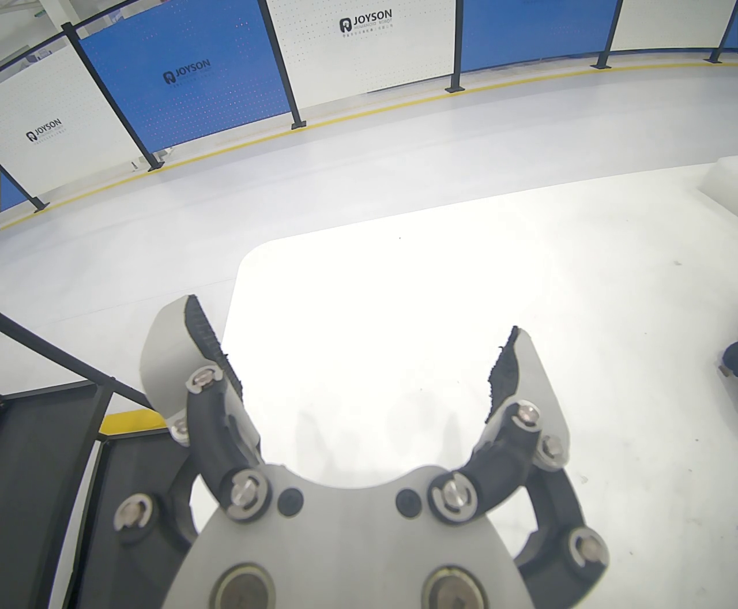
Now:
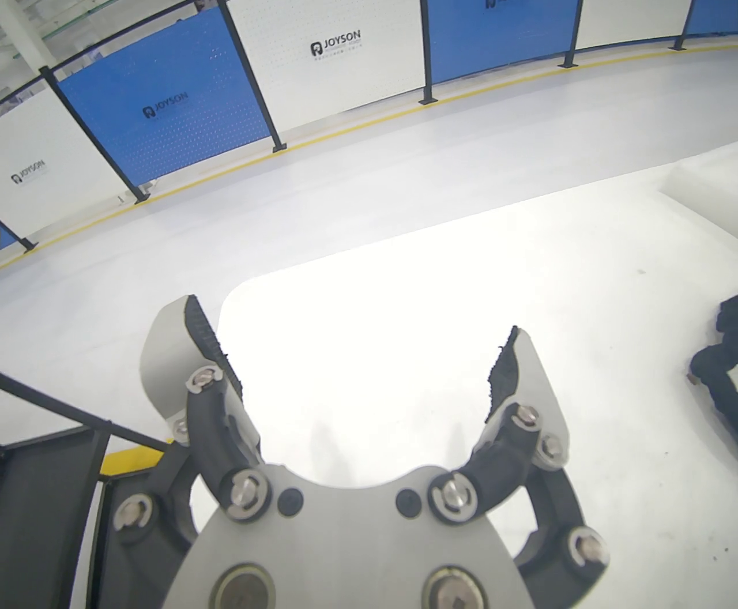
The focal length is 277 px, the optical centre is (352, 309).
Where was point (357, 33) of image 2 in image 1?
[389, 13]
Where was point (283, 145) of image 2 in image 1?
[303, 122]
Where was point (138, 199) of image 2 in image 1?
[152, 167]
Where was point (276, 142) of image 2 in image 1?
[296, 119]
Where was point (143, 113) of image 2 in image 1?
[164, 78]
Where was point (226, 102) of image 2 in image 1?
[248, 73]
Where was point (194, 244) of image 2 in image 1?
[205, 215]
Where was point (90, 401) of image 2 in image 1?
[93, 362]
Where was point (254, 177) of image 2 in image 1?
[271, 153]
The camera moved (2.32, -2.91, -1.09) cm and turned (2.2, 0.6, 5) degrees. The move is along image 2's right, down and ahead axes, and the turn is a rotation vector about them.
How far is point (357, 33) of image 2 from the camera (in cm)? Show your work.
In image 1: (389, 13)
Lens distortion: too large to triangulate
Estimated depth ~ 197.9 cm
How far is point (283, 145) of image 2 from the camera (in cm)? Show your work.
In image 1: (303, 122)
Lens distortion: small
Corrected for the turn = (303, 122) rotated by (-2.2, -0.6, -5) degrees = (286, 142)
Disparity in x = 286 - 283 = 3 px, too small to triangulate
Estimated depth ~ 249.4 cm
